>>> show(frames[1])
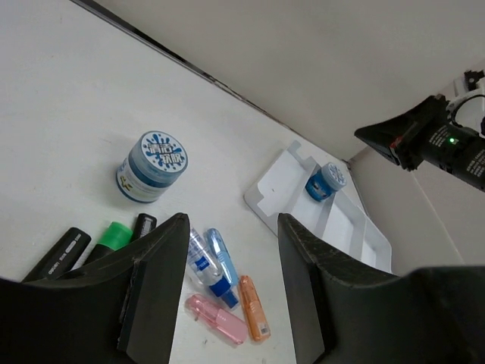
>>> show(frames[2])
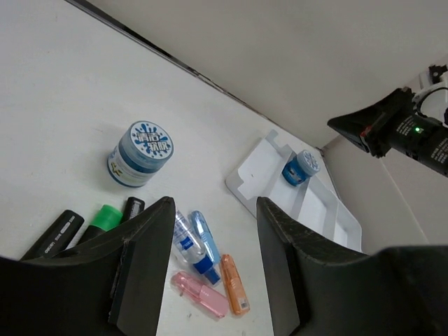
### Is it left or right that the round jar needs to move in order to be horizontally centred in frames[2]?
right

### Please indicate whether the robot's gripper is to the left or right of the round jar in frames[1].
right

